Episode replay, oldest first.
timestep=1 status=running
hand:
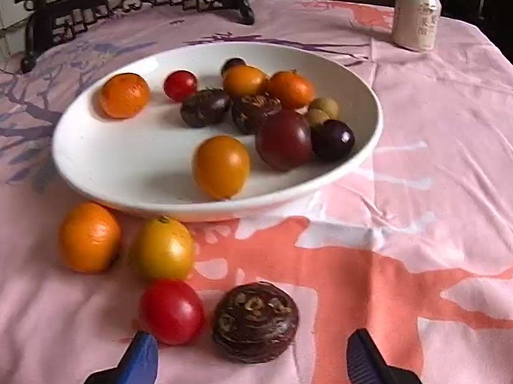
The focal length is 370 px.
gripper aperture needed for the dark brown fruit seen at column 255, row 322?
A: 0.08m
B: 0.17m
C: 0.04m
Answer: C
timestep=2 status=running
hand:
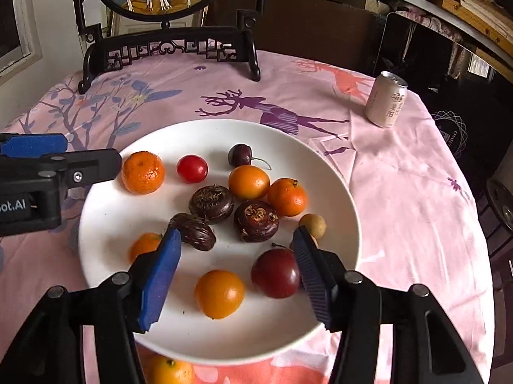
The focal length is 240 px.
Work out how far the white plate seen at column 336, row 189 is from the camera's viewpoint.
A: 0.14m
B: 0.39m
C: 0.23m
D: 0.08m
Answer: C
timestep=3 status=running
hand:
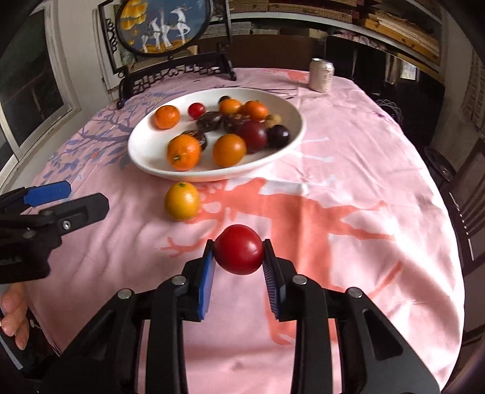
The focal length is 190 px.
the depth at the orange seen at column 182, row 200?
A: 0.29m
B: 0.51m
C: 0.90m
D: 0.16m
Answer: D
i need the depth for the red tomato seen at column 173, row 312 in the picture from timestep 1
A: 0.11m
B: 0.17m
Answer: B
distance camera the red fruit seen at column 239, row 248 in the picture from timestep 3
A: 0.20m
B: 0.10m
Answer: B
